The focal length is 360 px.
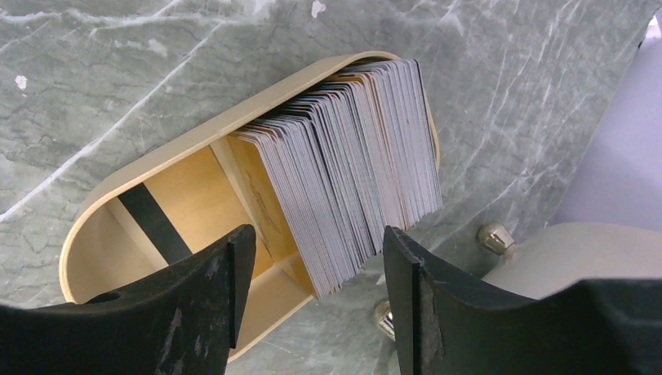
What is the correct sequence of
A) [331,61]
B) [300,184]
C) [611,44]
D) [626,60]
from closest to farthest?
[300,184], [331,61], [611,44], [626,60]

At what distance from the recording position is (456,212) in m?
0.303

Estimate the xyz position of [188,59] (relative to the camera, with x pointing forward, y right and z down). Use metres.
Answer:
(0.171, -0.069, -0.062)

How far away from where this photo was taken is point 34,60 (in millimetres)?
143

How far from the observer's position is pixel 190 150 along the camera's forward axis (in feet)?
0.461

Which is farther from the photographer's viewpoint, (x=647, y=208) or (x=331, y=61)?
(x=647, y=208)

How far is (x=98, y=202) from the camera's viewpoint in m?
0.128

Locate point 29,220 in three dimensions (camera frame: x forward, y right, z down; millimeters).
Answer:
(156, -134, 15)

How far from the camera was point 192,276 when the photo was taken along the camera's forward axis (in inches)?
3.54

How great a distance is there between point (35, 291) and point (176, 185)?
79 millimetres

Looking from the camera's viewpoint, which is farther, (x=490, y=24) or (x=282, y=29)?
(x=490, y=24)

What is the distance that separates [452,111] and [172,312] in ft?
0.811

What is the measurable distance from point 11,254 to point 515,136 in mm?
356

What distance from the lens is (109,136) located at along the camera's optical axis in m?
0.163

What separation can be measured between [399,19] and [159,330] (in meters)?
0.220

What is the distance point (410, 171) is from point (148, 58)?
0.137m

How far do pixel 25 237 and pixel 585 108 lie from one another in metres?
0.464

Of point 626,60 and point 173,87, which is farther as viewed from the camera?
point 626,60

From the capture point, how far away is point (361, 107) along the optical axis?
158 millimetres

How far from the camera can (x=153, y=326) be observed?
0.066 meters

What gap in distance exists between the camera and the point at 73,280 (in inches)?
5.21

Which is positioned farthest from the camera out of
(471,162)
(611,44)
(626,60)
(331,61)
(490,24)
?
(626,60)

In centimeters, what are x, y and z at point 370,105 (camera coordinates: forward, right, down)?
(16.0, 1.8, -3.7)
